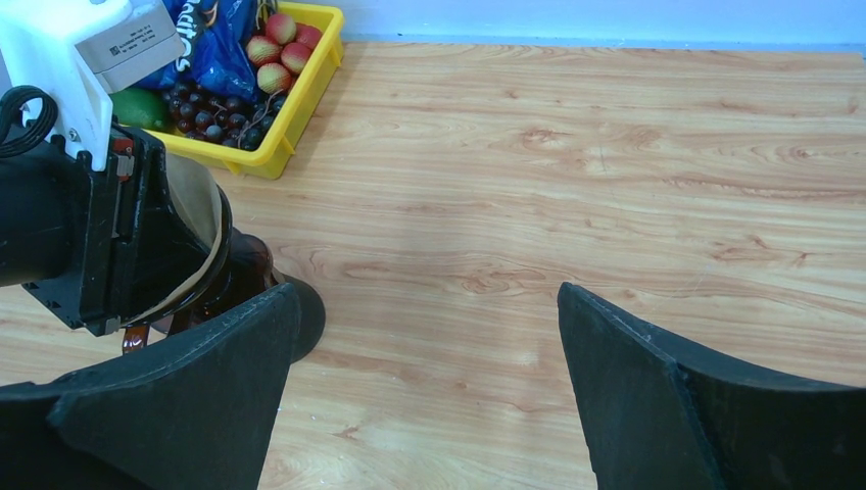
(1) State the lateral offset of the yellow tray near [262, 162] with respect to the gripper tips. Roughly is fine. Reply in plain English.
Solution: From here, 0.18 meters to the left.
(2) What's the distance to the yellow tray from the camera position? Roughly is fine. Reply in plain English.
Solution: Roughly 0.48 meters from the viewpoint.
